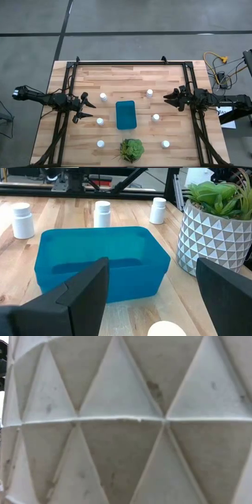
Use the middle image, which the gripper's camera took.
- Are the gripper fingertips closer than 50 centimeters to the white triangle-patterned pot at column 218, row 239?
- yes
